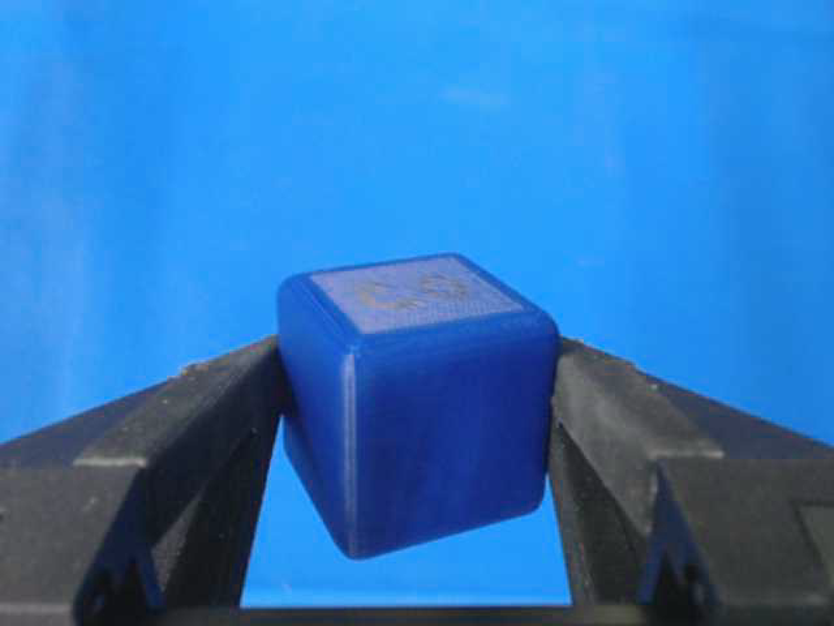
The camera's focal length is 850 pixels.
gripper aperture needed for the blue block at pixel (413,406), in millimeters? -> about 48mm
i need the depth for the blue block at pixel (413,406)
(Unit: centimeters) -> about 13.3cm
